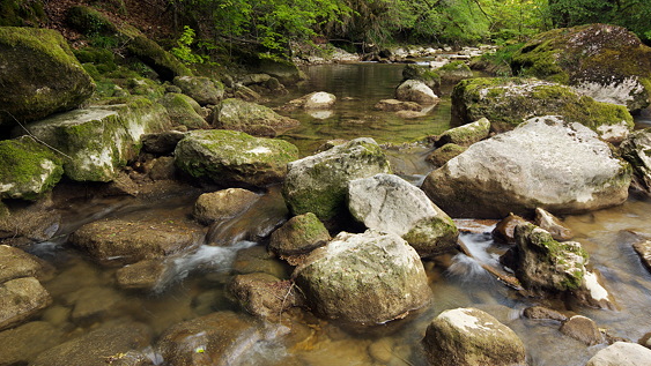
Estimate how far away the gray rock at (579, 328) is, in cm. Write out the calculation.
Edges: (562, 322), (604, 342)
Real size ≈ 33.9 cm
Size in the image = √((604 - 562)² + (342 - 322)²) = 47 px
Focal length ≈ 370 px
Distance from the camera = focal length × real size / size in the image = 370 × 33.9 / 47 = 266.9 cm
